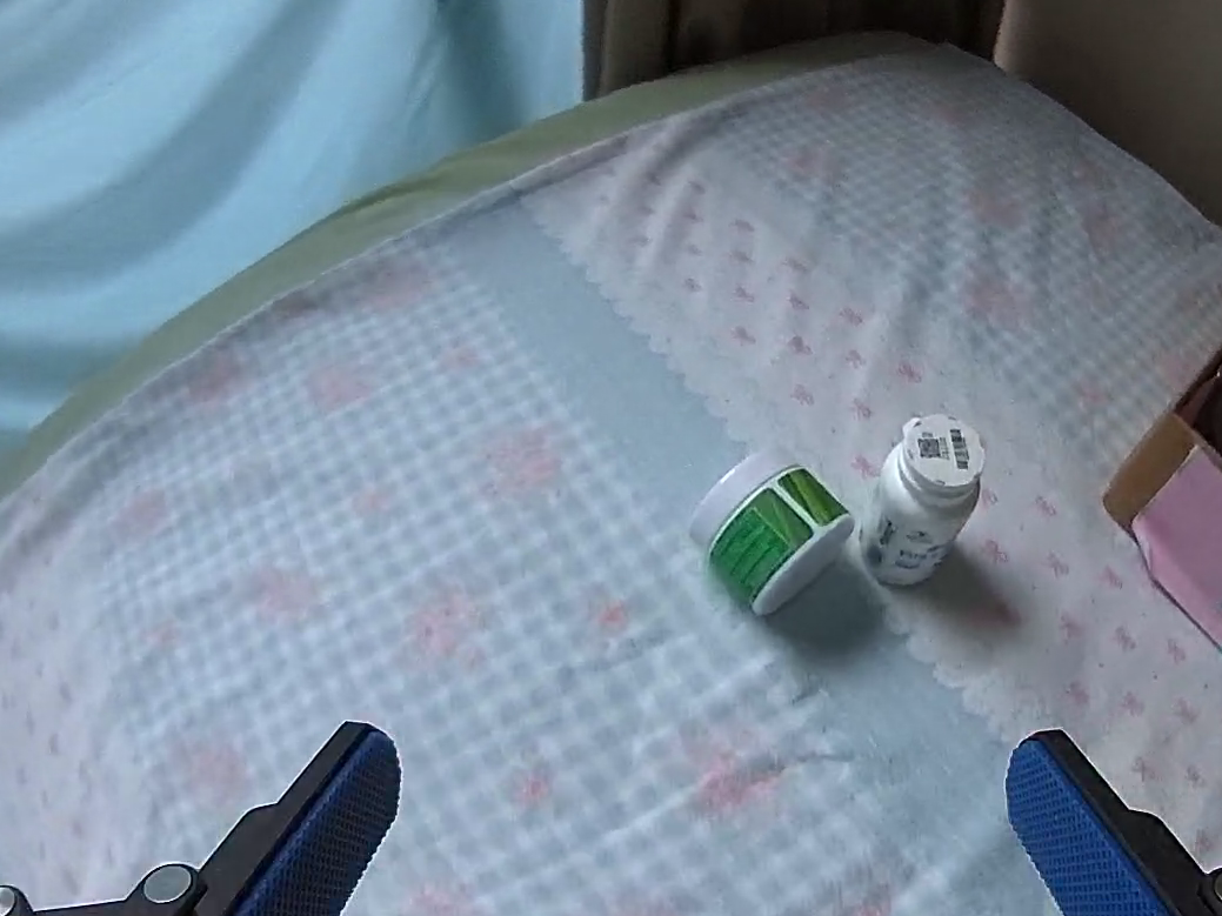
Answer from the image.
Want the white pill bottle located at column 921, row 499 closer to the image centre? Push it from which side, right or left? Right.
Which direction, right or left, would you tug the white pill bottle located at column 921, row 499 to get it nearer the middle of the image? Left.
